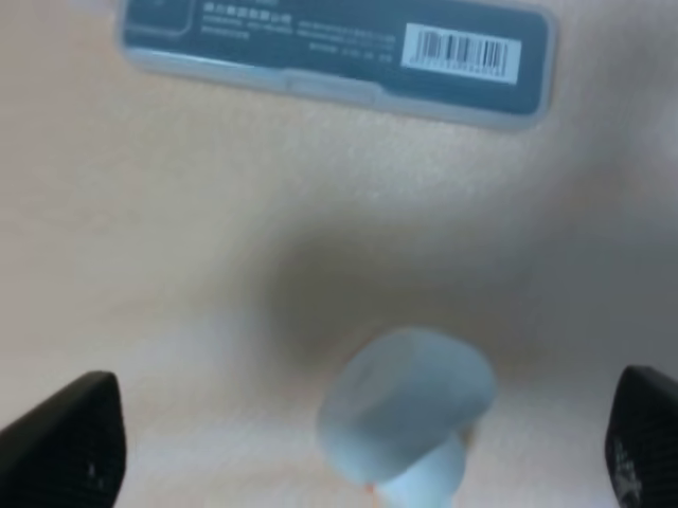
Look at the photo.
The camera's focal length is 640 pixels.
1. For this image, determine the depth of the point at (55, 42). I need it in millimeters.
Close to 202 mm.
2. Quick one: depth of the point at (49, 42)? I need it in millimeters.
Its depth is about 202 mm.
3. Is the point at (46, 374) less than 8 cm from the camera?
No
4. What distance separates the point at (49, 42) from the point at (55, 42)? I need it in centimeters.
Straight line: 0.2 cm.
